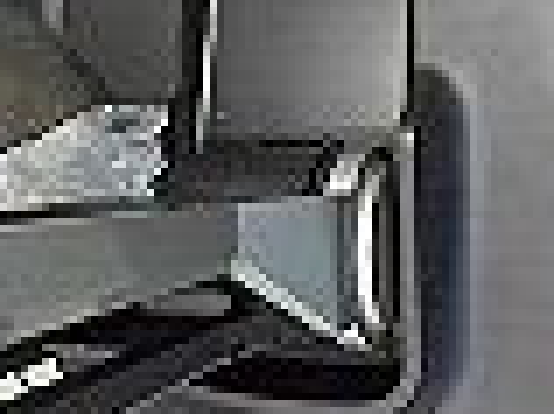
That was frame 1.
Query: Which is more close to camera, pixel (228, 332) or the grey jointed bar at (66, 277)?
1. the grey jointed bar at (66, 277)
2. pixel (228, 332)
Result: 1.
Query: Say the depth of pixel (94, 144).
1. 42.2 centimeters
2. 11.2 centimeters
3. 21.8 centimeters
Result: 1.
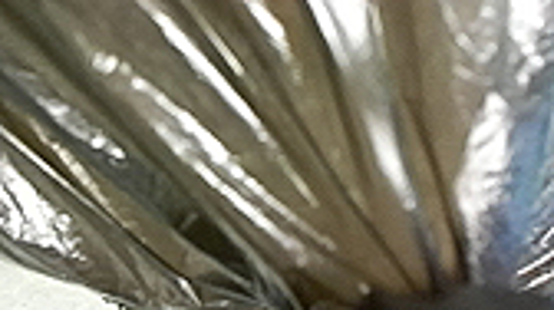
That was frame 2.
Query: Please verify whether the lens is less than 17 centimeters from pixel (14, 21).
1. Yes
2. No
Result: 1.
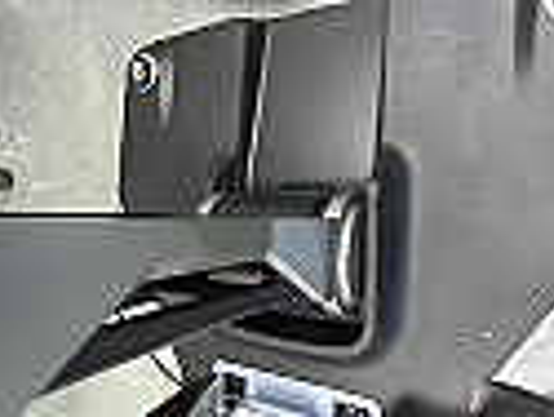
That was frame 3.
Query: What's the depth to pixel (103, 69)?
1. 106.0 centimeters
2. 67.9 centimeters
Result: 1.
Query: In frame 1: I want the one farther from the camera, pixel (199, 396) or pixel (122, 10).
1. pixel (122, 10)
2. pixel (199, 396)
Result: 1.
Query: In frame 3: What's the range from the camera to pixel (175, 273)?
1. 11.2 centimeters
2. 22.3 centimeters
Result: 2.
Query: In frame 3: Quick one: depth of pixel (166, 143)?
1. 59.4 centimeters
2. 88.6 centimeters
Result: 1.
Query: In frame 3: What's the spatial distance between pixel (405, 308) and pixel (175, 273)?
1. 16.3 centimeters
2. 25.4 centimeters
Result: 2.
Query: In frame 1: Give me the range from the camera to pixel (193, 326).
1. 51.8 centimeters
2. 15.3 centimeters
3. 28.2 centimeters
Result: 3.
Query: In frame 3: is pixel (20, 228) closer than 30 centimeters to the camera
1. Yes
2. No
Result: 1.
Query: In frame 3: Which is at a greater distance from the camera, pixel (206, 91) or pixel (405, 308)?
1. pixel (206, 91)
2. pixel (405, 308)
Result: 1.
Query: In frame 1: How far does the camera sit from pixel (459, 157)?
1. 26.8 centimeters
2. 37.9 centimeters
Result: 2.
